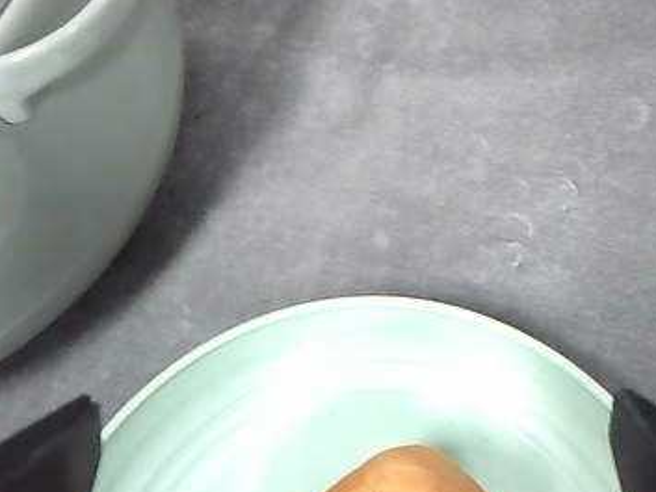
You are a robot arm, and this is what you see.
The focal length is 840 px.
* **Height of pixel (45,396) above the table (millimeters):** 0
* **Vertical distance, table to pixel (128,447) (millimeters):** 22
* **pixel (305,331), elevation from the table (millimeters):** 22
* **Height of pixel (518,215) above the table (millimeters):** 0
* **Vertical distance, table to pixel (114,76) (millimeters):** 79
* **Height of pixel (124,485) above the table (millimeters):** 17
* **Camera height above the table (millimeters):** 270
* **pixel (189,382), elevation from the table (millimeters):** 24
